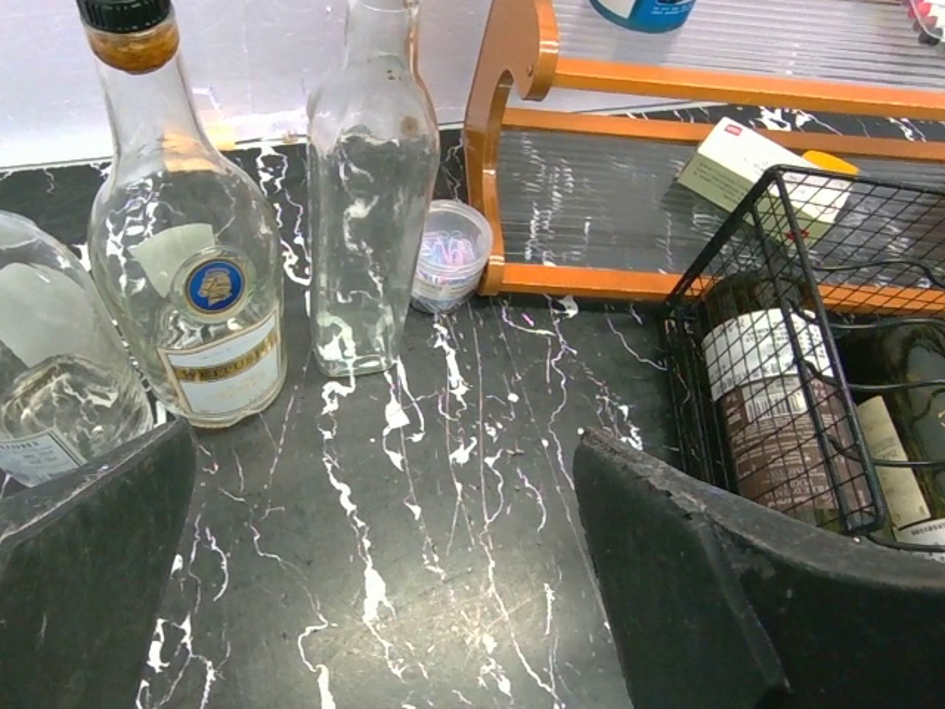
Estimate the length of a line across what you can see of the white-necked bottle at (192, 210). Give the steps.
Actual size ≈ 7.5 cm
Edge pixels: (92, 216), (269, 207)
Size in the image = √((269 − 92)² + (216 − 207)²) = 177 px
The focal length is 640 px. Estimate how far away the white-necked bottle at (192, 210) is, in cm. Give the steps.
Distance from the camera = focal length × actual size / size in the image = 640 × 7.5 / 177 = 27.1 cm
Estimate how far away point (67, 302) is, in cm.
27.4
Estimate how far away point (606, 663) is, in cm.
34.9
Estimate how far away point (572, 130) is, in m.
0.551
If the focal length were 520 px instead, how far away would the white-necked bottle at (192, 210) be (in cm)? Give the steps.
Distance from the camera = focal length × actual size / size in the image = 520 × 7.5 / 177 = 22.0 cm
